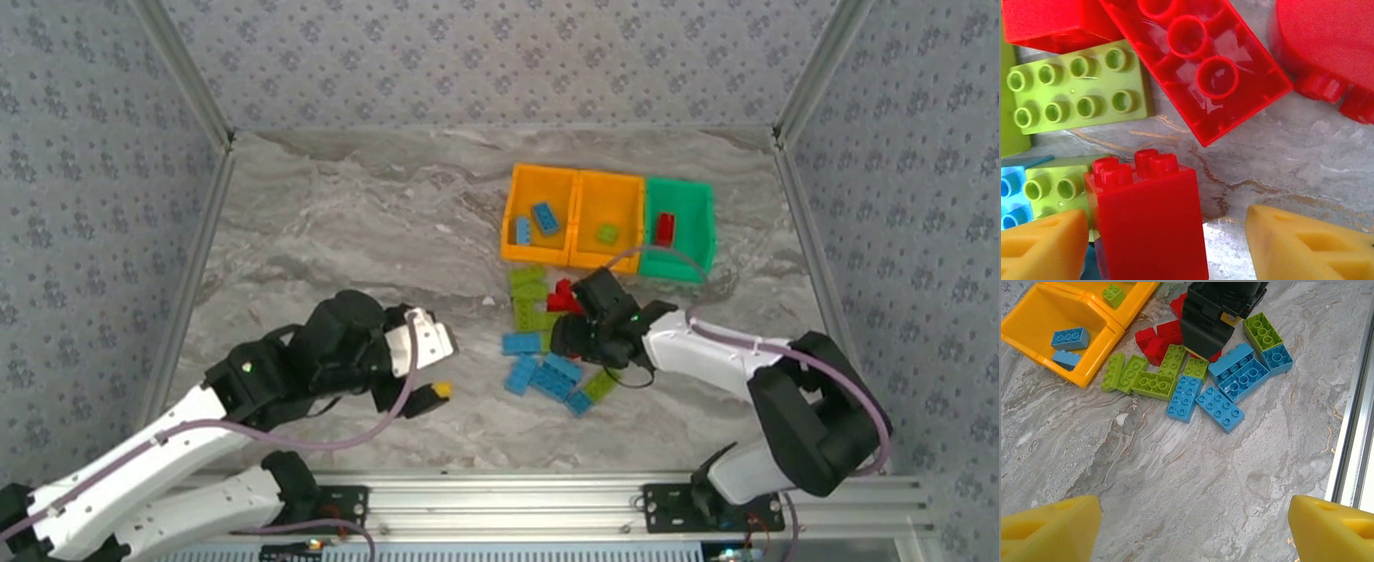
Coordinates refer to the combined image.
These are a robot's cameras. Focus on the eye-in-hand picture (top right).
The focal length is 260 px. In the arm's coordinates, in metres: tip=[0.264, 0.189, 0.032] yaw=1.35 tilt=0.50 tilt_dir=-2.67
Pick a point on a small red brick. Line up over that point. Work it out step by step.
Small red brick: pixel (1146, 217)
Where the gripper would land: (1166, 219)
Error right in the image ~ 0.000 m
Error up in the image ~ 0.008 m
Image right, in the arm's axes = (cos(yaw), sin(yaw)) = (cos(1.35), sin(1.35)) = (0.219, 0.976)
Image up, in the arm's axes = (-sin(yaw), cos(yaw)) = (-0.976, 0.219)
Move = error right * image right + error up * image up = 0.000 * (0.219, 0.976) + 0.008 * (-0.976, 0.219) = (-0.008, 0.002) m
Goal = tip + move = (0.264, 0.189) + (-0.008, 0.002) = (0.256, 0.191) m
Length of the move = sqrt((-0.008)**2 + 0.002**2) = 0.008 m
Already lined up (within 0.02 m)? 0.008 < 0.02, so yes
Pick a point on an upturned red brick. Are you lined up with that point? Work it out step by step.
Upturned red brick: pixel (1192, 55)
Where the gripper would land: (1166, 219)
Error right in the image ~ 0.012 m
Error up in the image ~ 0.056 m
Image right, in the arm's axes = (cos(yaw), sin(yaw)) = (cos(1.35), sin(1.35)) = (0.219, 0.976)
Image up, in the arm's axes = (-sin(yaw), cos(yaw)) = (-0.976, 0.219)
Move = error right * image right + error up * image up = 0.012 * (0.219, 0.976) + 0.056 * (-0.976, 0.219) = (-0.052, 0.024) m
Goal = tip + move = (0.264, 0.189) + (-0.052, 0.024) = (0.212, 0.213) m
Length of the move = sqrt((-0.052)**2 + 0.024**2) = 0.057 m
Lined up (within 0.02 m)? 0.057 >= 0.02, so no
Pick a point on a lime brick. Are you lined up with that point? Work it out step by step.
Lime brick: pixel (1057, 188)
Where the gripper would land: (1166, 219)
Error right in the image ~ -0.044 m
Error up in the image ~ 0.009 m
Image right, in the arm's axes = (cos(yaw), sin(yaw)) = (cos(1.35), sin(1.35)) = (0.219, 0.976)
Image up, in the arm's axes = (-sin(yaw), cos(yaw)) = (-0.976, 0.219)
Move = error right * image right + error up * image up = -0.044 * (0.219, 0.976) + 0.009 * (-0.976, 0.219) = (-0.018, -0.041) m
Goal = tip + move = (0.264, 0.189) + (-0.018, -0.041) = (0.246, 0.148) m
Length of the move = sqrt((-0.018)**2 + (-0.041)**2) = 0.045 m
Lined up (within 0.02 m)? 0.045 >= 0.02, so no
